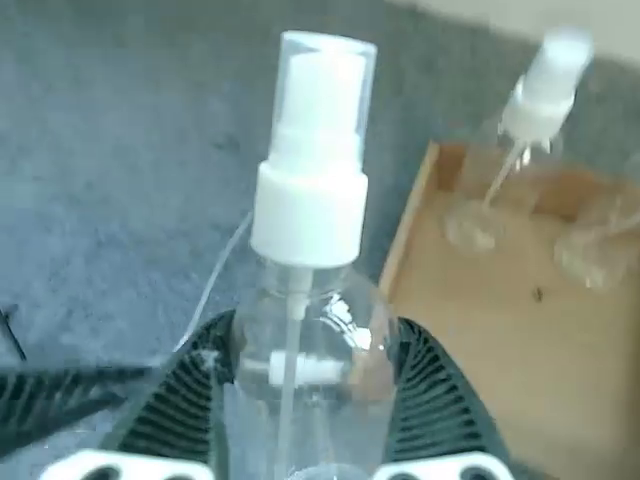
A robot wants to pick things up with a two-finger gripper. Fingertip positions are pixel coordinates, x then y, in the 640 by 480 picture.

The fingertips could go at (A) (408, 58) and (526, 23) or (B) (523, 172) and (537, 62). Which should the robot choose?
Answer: B

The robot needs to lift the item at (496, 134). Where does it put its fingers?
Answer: [[478, 120], [587, 95]]

